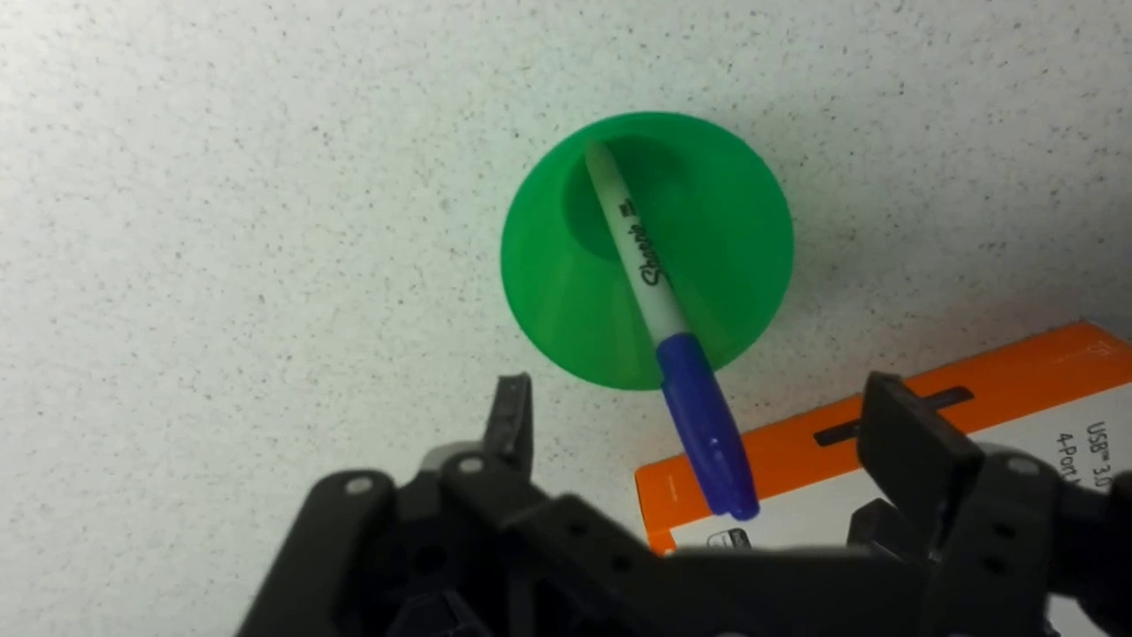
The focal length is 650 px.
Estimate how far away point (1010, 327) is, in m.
0.27
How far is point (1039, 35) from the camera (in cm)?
22.3
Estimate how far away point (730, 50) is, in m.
0.23
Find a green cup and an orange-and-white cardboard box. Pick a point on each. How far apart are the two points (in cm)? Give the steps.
Green cup: at (705, 191), depth: about 21.8 cm
Orange-and-white cardboard box: at (1036, 395), depth: about 23.6 cm
Gap in the image plane: about 14.3 cm
Depth gap = 23.6 - 21.8 = 1.8 cm
Total distance = sqrt(gap in the image plane^2 + depth gap^2) = sqrt(14.3^2 + 1.8^2) = 14.4 cm
